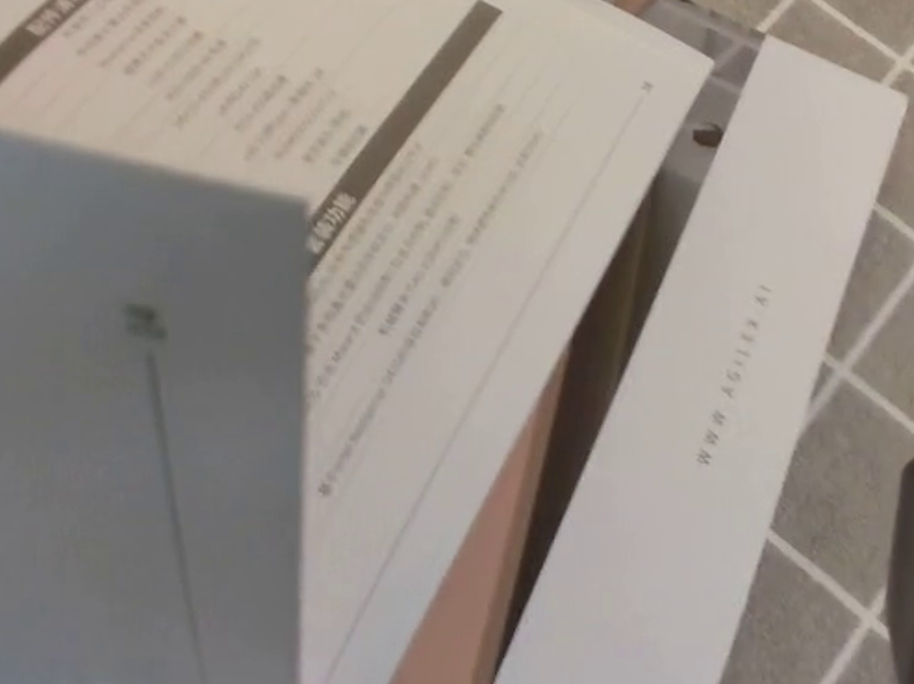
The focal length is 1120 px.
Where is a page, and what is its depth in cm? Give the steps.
Position in the image: (638, 595)
Endpoints: (630, 360), (800, 431)
Apparent size = sqrt((800 - 630)^2 + (431 - 360)^2) = 184 px
True size: about 4.6 cm
Distance from the camera = focal length * true size / apparent size = 1120 * 4.6 / 184 = 28.0 cm
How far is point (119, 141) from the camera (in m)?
0.272
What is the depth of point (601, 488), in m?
0.268
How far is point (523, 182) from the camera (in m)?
0.289
